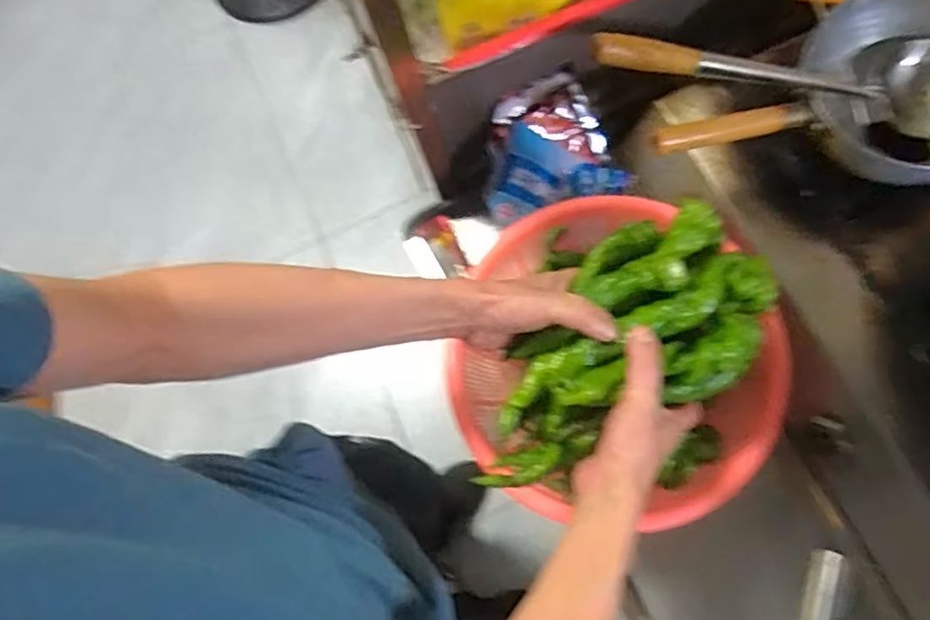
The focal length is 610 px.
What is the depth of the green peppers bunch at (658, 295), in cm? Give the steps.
Endpoints: (508, 349), (760, 348)
True size ≈ 20.9 cm
Apparent size = √((760 − 508)² + (349 − 348)²) = 252 px
Distance = focal length × true size / apparent size = 610 × 20.9 / 252 = 50.6 cm
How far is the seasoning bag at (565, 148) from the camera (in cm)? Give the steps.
Endpoints: (485, 202), (609, 139)
True size ≈ 16.3 cm
Apparent size = √((609 − 485)² + (202 − 139)²) = 139 px
Distance = focal length × true size / apparent size = 610 × 16.3 / 139 = 71.5 cm
